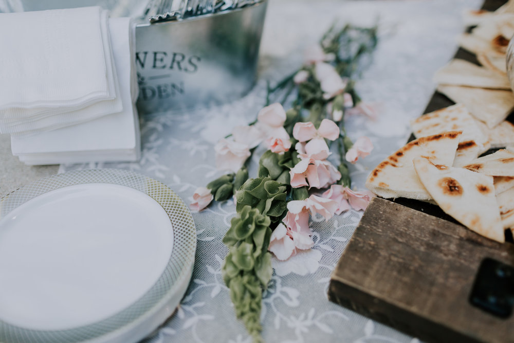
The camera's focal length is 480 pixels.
What is the maximum extent of the pita bread triangle @ (403, 167), in cm? A rough figure will do. Answer in a sentence.
Answer:
Along its longest axis, the pita bread triangle @ (403, 167) measures 10 cm.
From the image, estimate how long the pink flower @ (348, 198) really is. Measure in cm. A rough figure will do. Answer in a sentence.
Answer:
Judging from the image, the pink flower @ (348, 198) is about 5 cm long.
If you measured straight from the pink flower @ (348, 198) to the pita bread triangle @ (403, 167) with a ruler, what would you get, in cm? A rough figure will do. Answer in a sentence.
Answer:
The pink flower @ (348, 198) and the pita bread triangle @ (403, 167) are 6 cm apart.
